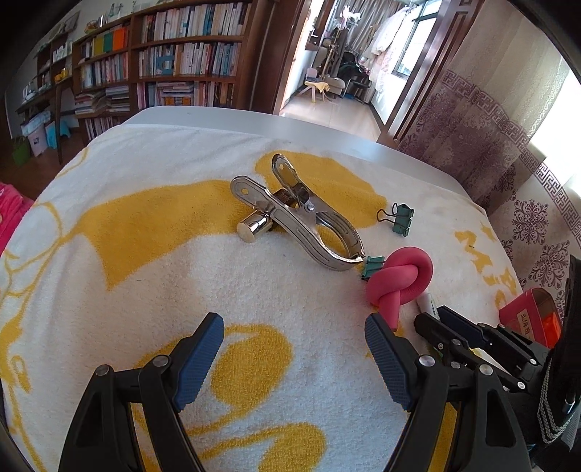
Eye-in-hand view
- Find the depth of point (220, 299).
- About 5.5in.
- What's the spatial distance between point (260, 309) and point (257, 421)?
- About 2.9in.
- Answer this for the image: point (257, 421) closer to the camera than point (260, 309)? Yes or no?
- Yes.
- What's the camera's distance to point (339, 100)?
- About 125.5in.
